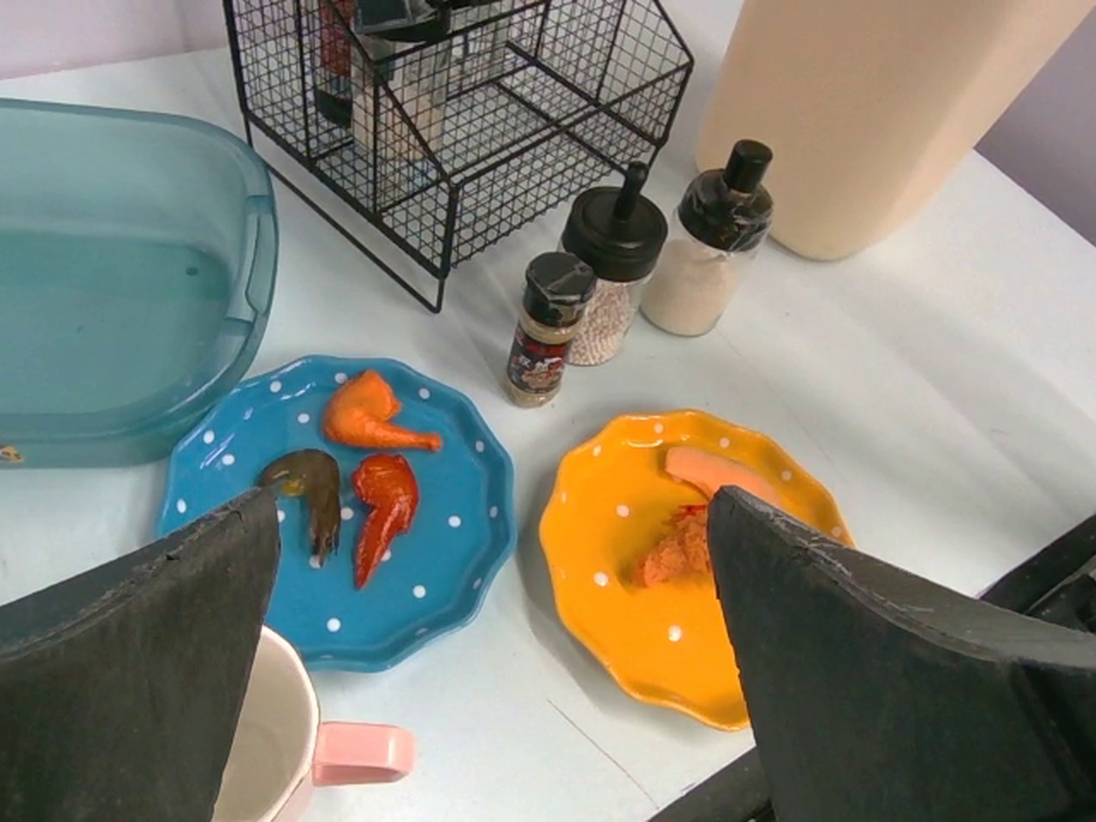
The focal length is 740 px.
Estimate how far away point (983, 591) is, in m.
0.47
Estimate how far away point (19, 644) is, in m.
0.07
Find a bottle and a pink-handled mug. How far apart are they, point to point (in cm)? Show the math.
Bottle: at (723, 213), depth ≈ 47.3 cm
Pink-handled mug: at (295, 754), depth ≈ 26.4 cm
Difference across the image ≈ 33.2 cm
Depth difference = 47.3 - 26.4 = 20.9 cm
Straight-line distance = sqrt(difference across the image^2 + depth difference^2) = sqrt(33.2^2 + 20.9^2) = 39.2 cm
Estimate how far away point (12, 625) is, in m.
0.08
